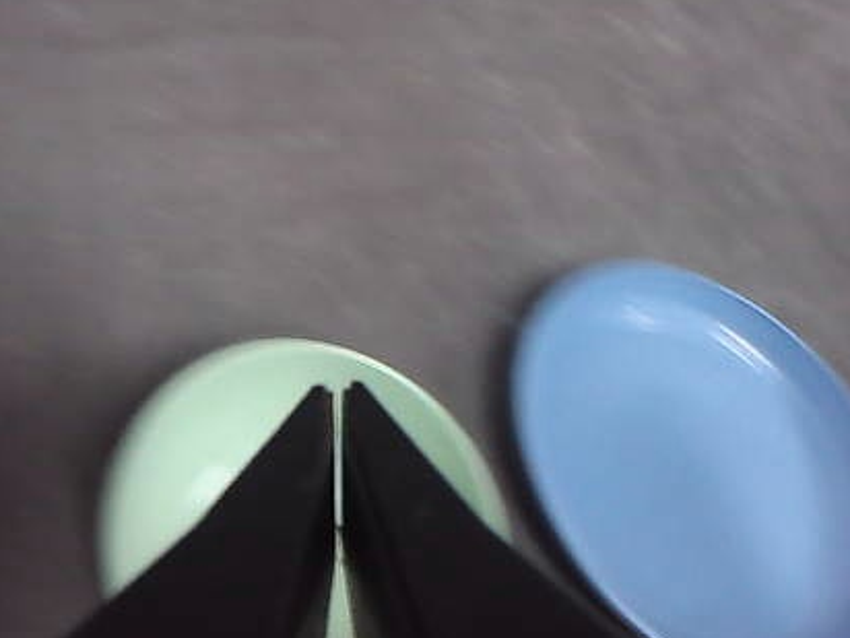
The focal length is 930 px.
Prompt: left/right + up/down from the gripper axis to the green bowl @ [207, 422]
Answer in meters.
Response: In the tool frame, pointing the fingers straight at the green bowl @ [207, 422] calls for a shift of 0.049 meters left and 0.130 meters down.

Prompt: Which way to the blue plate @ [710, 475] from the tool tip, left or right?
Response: Right, judging by the image.

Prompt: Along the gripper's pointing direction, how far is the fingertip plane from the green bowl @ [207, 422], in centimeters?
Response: Roughly 18.6 centimeters ahead of the tips.

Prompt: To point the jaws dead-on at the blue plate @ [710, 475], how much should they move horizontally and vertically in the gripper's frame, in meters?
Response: Move the gripper 0.170 meters right and 0.207 meters down.

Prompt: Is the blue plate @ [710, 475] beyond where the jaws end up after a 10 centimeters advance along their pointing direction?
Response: Yes.

